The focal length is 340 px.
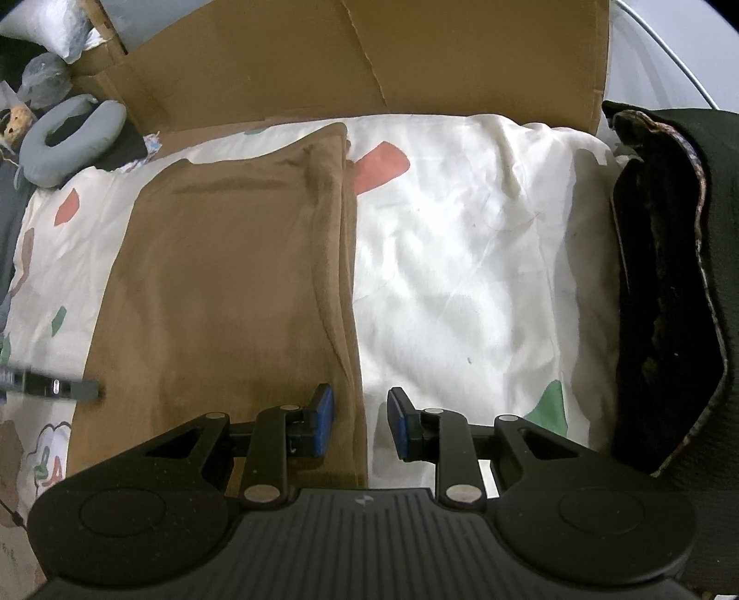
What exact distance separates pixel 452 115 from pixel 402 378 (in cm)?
29.0

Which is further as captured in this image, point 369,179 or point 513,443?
point 369,179

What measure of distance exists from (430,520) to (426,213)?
0.227 meters

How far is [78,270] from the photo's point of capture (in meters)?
0.377

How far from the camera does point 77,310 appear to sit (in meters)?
0.329

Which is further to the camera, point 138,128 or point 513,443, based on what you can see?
point 138,128

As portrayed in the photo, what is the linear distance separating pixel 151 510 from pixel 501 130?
32.1 cm

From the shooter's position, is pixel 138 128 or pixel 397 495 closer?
pixel 397 495

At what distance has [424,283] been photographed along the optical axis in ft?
0.716

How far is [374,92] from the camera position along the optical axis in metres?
0.340

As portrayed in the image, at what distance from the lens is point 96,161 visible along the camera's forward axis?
0.477 m

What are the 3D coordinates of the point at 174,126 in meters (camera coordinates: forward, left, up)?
(0.571, 0.408, 0.400)

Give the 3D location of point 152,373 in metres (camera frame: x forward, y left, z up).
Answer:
(0.202, 0.146, -0.040)

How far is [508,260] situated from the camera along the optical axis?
8.10 inches

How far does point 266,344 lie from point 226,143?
36.0cm

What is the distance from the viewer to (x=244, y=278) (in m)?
0.214

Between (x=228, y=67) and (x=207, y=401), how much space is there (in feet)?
1.571

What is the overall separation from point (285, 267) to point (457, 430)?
15.7cm

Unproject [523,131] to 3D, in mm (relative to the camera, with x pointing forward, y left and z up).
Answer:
(248, -136, 159)

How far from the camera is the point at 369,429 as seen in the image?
170 millimetres

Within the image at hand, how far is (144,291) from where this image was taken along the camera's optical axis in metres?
0.233

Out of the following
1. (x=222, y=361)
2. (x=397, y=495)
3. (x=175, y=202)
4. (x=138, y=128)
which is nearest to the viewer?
(x=397, y=495)

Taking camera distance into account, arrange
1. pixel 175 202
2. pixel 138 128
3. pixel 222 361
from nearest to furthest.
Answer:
pixel 222 361
pixel 175 202
pixel 138 128
